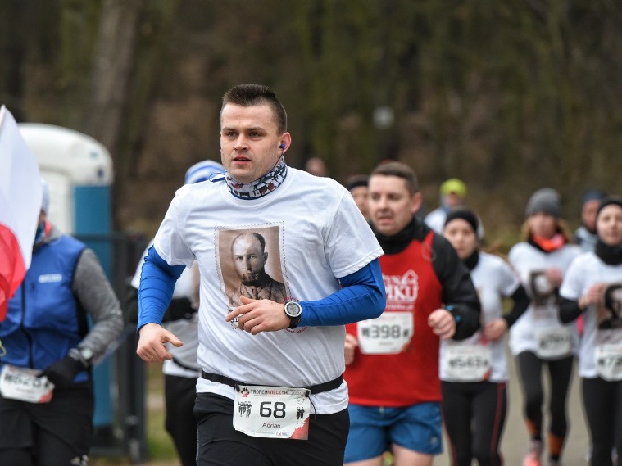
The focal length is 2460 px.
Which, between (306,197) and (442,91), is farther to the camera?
(442,91)

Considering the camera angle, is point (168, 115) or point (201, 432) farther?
point (168, 115)

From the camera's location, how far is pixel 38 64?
53.7 metres

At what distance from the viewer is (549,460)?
1790cm

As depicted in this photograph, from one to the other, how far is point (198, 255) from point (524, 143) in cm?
4211

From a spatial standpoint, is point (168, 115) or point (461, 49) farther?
point (168, 115)

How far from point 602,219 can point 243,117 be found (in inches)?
276

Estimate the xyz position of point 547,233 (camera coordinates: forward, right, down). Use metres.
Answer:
(18.62, 1.79, 0.00)

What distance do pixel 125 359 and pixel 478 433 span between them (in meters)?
4.80

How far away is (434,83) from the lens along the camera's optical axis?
47.8 m

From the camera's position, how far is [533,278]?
18244 millimetres

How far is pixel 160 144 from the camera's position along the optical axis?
66765 millimetres

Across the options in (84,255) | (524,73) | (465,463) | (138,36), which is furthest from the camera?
(524,73)

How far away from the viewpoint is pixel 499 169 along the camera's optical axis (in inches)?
2389

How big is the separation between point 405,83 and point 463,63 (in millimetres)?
4173

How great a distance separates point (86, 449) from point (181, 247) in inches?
125

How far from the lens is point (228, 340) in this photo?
8884mm

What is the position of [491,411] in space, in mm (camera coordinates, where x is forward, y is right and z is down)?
(14949, 1097, 1087)

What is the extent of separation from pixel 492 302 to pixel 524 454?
3.57 meters

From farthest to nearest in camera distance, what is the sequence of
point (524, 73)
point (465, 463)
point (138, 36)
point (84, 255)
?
1. point (524, 73)
2. point (138, 36)
3. point (465, 463)
4. point (84, 255)

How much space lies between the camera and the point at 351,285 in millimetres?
8976

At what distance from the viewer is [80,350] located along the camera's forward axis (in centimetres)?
1196

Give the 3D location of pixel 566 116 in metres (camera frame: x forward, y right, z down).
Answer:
(41.52, 4.32, -1.97)
